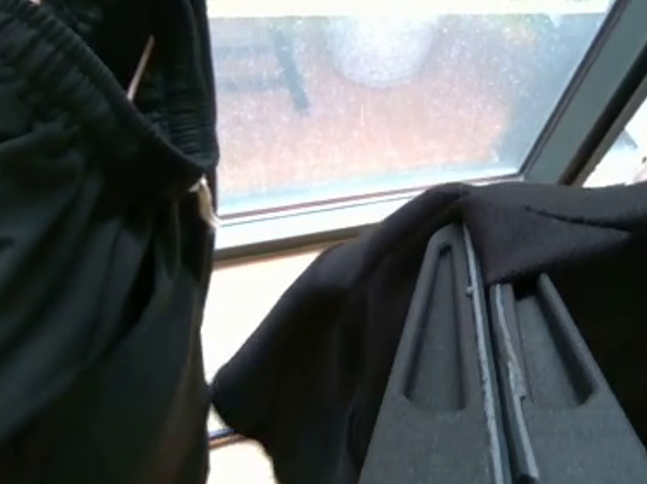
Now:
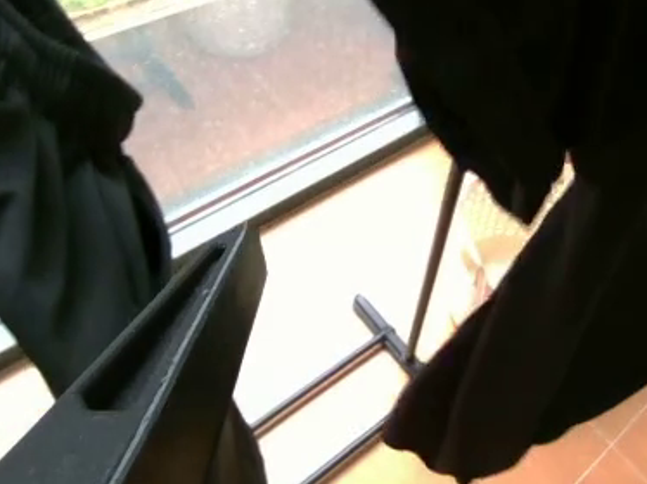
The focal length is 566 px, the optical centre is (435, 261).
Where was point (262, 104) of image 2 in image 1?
[364, 136]
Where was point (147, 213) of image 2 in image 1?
[154, 270]
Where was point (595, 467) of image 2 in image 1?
out of view
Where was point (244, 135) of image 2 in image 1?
[339, 158]
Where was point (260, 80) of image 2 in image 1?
[370, 115]
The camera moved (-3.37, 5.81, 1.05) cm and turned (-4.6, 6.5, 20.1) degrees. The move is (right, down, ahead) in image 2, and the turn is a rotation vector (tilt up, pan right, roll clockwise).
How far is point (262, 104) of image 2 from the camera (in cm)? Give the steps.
Match in image 1: (364, 136)
Lens distortion: small
With the camera's turn undone = (364, 136) rotated by (4.6, -6.5, -20.1) degrees = (248, 130)
Disparity in y = 130 - 104 = 26 px
Pixels from centre = 130 - 261 = -131 px
Depth = (focal length * move down - pixels from centre * move ahead) / disparity = (566 * 5.81 - (-131) * 1.05) / 26 = (3288.46 - (-137.55)) / 26 = 3426.01 / 26 = 131.8 cm
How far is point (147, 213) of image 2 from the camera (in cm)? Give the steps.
Match in image 1: (154, 270)
Lens distortion: small
With the camera's turn undone = (154, 270) rotated by (4.6, -6.5, -20.1) degrees = (86, 338)
Disparity in y = 338 - 213 = 125 px
Pixels from centre = 338 - 261 = 77 px
Depth = (focal length * move down - pixels from centre * move ahead) / disparity = (566 * 5.81 - 77 * 1.05) / 125 = (3288.46 - 80.85) / 125 = 3207.61 / 125 = 25.7 cm
